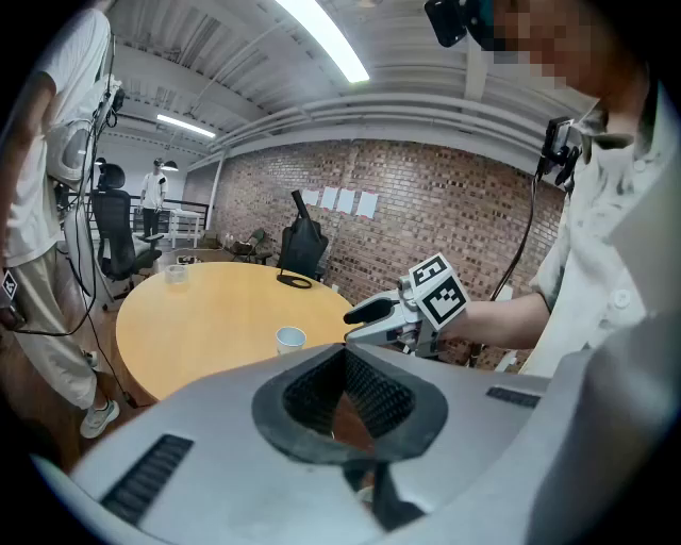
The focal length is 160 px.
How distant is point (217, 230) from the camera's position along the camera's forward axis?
131.93 inches

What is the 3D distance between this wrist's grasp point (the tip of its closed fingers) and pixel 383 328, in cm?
13.2

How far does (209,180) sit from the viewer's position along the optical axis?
3306 millimetres

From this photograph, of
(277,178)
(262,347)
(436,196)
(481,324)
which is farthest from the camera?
(277,178)

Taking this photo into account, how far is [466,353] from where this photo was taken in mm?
1457

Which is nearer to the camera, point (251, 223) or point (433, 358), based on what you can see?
point (433, 358)

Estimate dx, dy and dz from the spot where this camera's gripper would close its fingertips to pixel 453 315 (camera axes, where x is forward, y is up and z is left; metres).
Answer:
(0.085, -0.010, -0.150)

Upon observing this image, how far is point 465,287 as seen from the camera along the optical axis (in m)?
1.400

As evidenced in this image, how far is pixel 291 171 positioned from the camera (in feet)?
7.333

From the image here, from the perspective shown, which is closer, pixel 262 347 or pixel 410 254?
pixel 262 347

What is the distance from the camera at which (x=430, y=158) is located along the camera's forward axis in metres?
1.412

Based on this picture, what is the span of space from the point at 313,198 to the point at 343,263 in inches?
39.35

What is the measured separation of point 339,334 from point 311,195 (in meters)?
2.044

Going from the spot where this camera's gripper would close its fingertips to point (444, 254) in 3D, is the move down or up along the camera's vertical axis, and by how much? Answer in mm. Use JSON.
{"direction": "up", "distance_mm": 210}

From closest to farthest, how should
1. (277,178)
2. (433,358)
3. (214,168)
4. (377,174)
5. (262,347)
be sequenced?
(433,358), (262,347), (377,174), (277,178), (214,168)

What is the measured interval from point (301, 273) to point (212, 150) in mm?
4599

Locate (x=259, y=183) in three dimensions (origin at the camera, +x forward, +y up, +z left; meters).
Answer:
(2.577, 1.608, 1.528)

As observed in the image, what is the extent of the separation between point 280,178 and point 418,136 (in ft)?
6.890

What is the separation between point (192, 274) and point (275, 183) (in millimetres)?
2347

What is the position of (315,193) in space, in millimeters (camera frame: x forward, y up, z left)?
(2068, 1061, 360)

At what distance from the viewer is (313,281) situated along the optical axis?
40.84 inches

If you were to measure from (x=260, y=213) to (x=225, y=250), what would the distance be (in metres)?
1.385

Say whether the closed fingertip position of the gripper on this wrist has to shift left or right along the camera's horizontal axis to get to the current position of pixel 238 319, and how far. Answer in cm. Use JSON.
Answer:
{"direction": "left", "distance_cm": 35.4}

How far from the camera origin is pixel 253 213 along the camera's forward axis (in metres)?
2.679

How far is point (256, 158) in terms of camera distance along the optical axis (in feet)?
8.463

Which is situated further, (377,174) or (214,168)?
(214,168)

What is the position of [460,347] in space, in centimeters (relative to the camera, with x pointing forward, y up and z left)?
(148.9, -88.3, -135.1)
